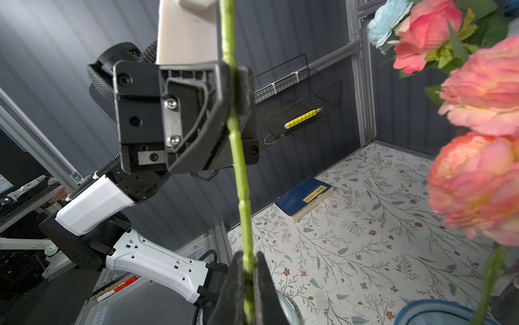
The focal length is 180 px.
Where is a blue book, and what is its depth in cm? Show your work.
Pixel: (296, 203)
Edge pixels: (284, 212), (322, 182)
Size in pixels = √((322 - 284)² + (212 - 182)²) = 48 px
Actual size ≈ 18.3 cm
Distance = focal length · actual size / size in pixels = 180 · 18.3 / 48 = 68.6 cm
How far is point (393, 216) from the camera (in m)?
0.50
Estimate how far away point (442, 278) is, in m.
0.36
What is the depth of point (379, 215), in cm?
51.4
